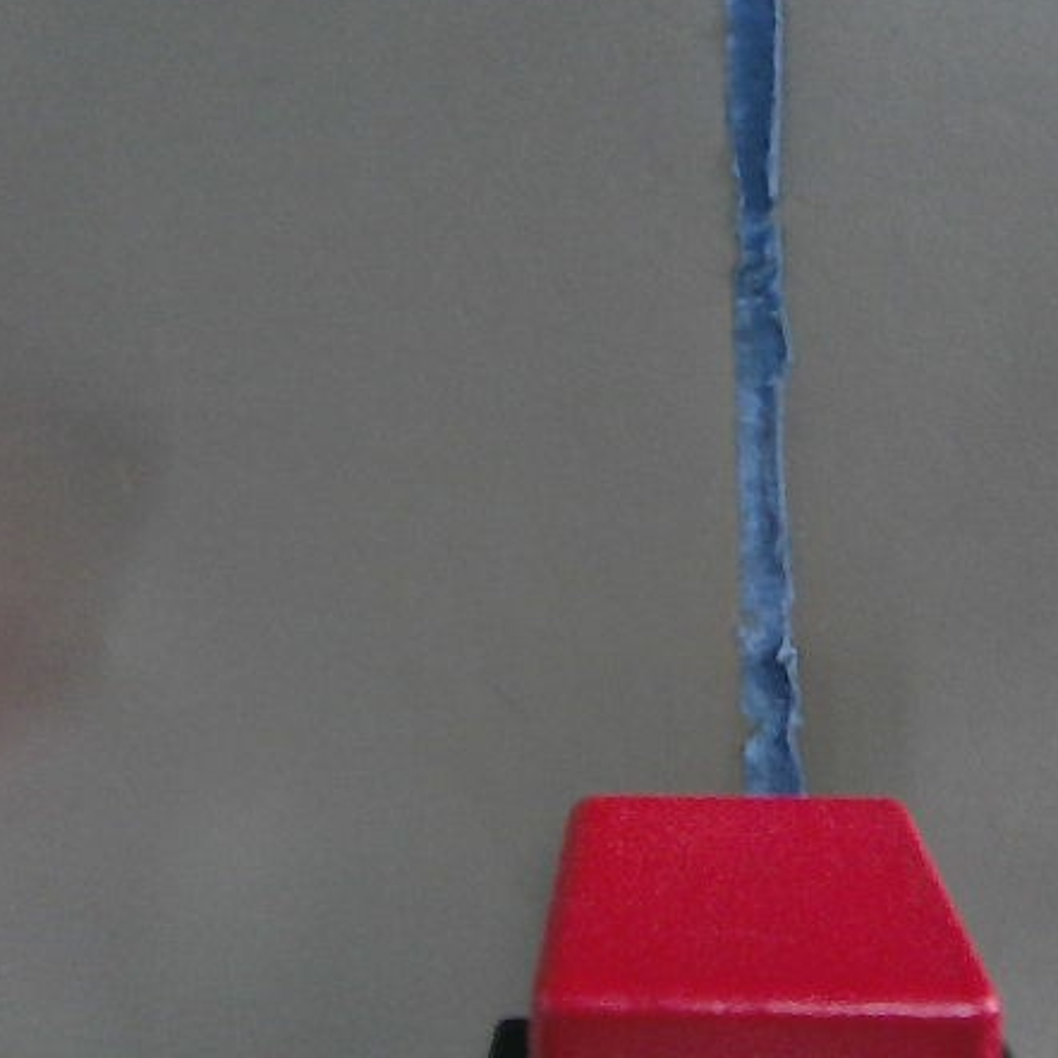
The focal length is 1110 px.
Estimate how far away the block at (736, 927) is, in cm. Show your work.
Physical size: about 4.6 cm
Opposite edges: (549, 927), (963, 927)
Size in the image = 963 - 549 = 414 px
Depth = focal length * physical size / size in the image = 1110 * 4.6 / 414 = 12.3 cm
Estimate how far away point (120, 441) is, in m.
0.193
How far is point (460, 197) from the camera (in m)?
0.184
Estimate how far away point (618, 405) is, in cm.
18.4
